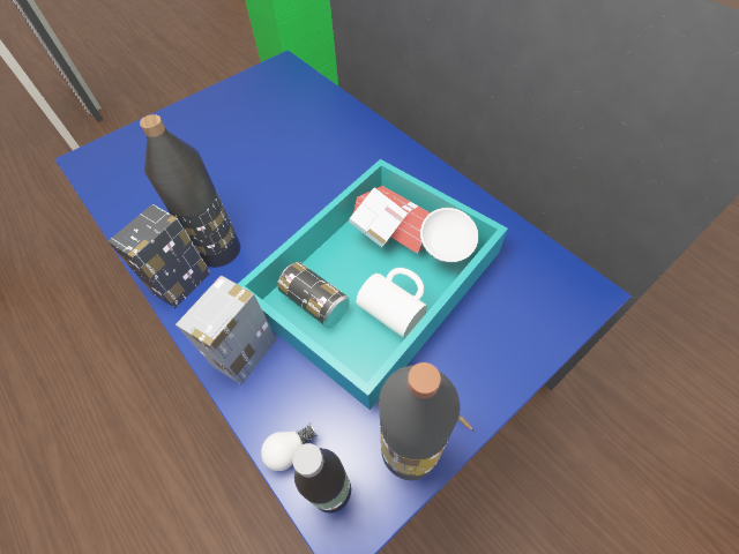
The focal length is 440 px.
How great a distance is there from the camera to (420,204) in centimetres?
91.0

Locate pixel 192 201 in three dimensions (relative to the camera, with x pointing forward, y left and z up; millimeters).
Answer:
(722, 290, 124)

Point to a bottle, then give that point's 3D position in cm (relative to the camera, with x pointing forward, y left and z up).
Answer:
(188, 193), at (70.7, 29.0, 13.4)

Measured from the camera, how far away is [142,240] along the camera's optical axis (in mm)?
703

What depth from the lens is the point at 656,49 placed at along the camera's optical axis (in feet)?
2.320

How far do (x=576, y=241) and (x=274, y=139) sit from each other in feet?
2.557

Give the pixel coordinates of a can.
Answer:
(313, 294)

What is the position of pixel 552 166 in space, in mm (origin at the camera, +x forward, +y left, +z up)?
(1002, -416, 251)

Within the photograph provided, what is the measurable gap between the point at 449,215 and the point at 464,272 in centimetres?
12.5

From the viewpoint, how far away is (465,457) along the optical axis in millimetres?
666

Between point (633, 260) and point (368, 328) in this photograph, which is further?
point (633, 260)

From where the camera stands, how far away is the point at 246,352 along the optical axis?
0.704 m

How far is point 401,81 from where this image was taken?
124.6 cm

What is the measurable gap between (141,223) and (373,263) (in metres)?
0.411

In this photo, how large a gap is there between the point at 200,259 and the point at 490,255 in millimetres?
538

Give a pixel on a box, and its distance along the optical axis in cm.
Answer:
[229, 329], 63.0 cm

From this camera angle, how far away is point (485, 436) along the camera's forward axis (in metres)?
0.681

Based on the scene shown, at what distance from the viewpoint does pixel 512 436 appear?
149.1cm

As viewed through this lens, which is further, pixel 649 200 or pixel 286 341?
pixel 649 200

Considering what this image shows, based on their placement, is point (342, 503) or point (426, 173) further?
point (426, 173)
